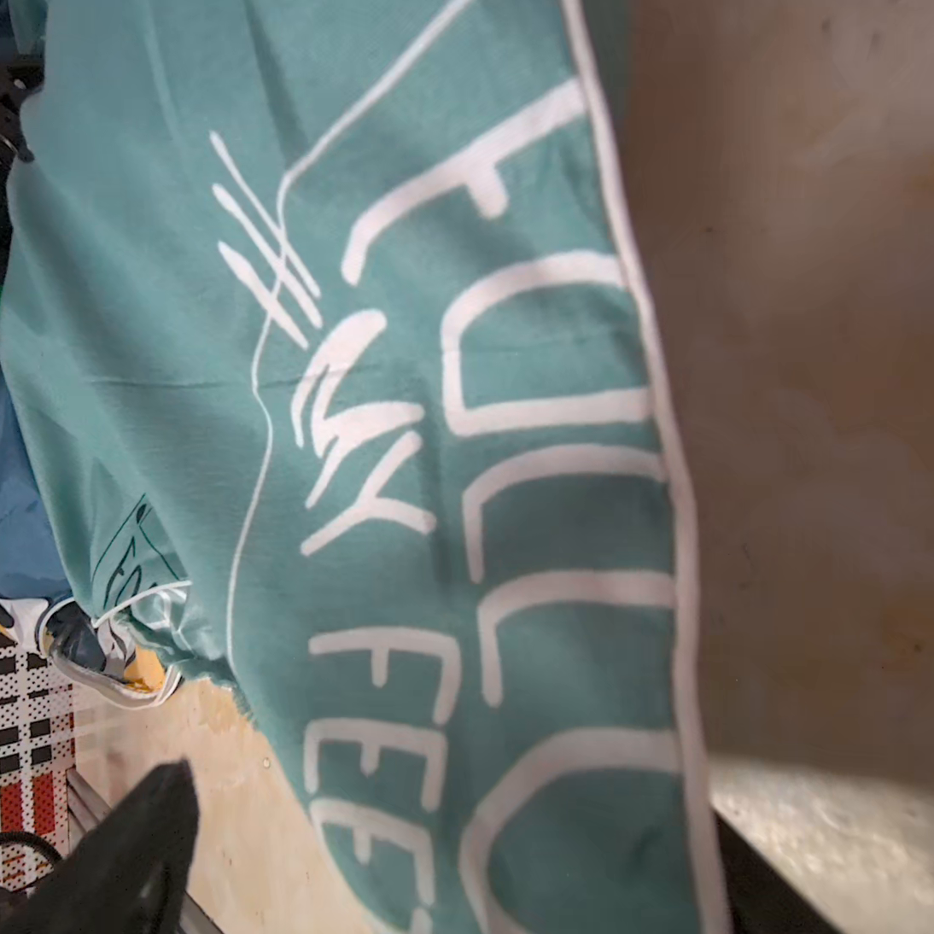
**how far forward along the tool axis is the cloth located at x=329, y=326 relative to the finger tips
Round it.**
~2in

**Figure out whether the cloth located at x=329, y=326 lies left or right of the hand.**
left

